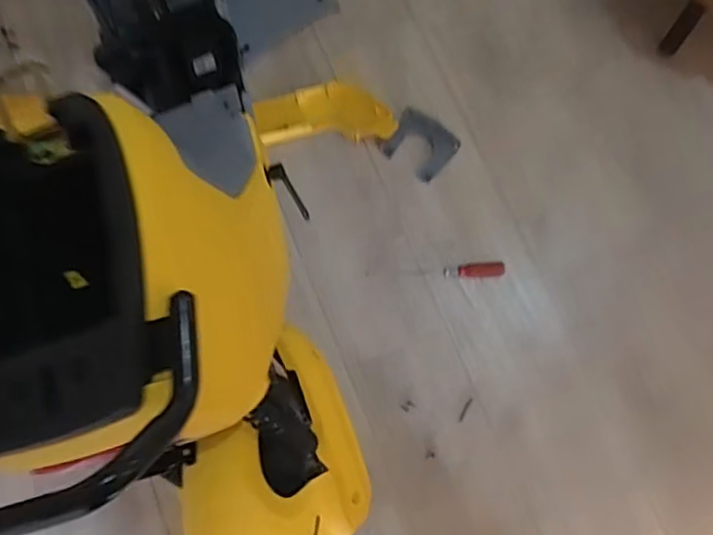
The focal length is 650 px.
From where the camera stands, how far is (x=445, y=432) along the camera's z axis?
3.878 ft

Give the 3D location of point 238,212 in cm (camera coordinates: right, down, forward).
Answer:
(-14.9, -7.0, 81.9)

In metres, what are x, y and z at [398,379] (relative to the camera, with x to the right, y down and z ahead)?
(0.077, 0.205, 1.192)

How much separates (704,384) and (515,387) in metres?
0.334

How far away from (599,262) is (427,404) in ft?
1.362

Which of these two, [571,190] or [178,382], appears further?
[571,190]

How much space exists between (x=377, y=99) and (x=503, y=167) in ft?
0.900

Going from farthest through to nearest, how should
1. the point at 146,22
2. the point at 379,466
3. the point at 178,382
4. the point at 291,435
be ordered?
1. the point at 379,466
2. the point at 146,22
3. the point at 291,435
4. the point at 178,382

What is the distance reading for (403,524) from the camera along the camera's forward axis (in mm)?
1149

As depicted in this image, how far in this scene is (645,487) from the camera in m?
1.166

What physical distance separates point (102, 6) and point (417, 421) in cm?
88.2

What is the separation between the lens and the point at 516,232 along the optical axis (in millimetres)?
1229

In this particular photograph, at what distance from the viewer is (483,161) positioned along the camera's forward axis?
4.110 ft

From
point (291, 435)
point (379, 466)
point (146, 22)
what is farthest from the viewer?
point (379, 466)

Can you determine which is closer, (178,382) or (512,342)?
(178,382)

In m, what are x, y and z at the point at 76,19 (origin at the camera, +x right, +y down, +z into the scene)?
(-0.581, -0.515, 1.350)

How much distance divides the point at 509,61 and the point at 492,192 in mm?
261

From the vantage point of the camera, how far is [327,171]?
4.091 ft

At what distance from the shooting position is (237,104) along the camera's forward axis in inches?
39.13

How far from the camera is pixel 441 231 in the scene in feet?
4.063

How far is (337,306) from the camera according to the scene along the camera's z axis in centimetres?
120.5

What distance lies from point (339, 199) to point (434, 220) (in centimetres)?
18.5

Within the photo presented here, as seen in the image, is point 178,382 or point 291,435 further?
point 291,435
